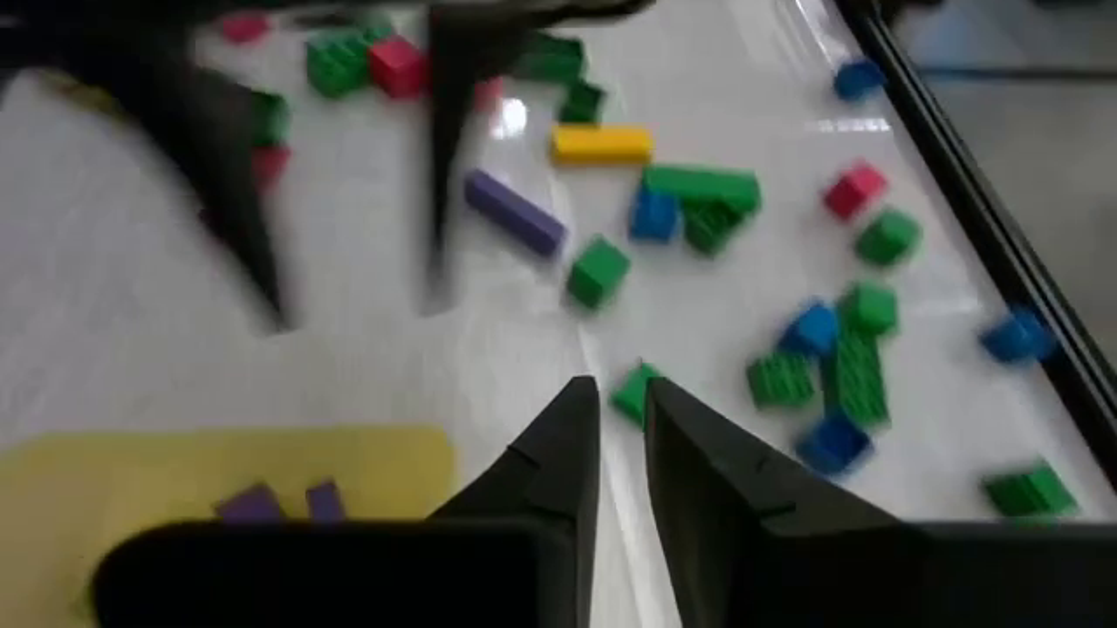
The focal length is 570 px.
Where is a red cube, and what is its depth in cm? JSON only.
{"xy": [863, 184], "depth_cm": 42.9}
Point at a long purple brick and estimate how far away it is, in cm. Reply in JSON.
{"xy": [501, 206], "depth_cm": 38.1}
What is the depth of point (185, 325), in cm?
33.1
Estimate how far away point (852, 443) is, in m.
0.334
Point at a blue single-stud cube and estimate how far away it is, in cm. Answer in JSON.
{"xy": [835, 443], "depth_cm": 33.3}
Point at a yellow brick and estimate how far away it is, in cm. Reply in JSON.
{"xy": [587, 145], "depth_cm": 42.6}
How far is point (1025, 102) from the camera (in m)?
2.144
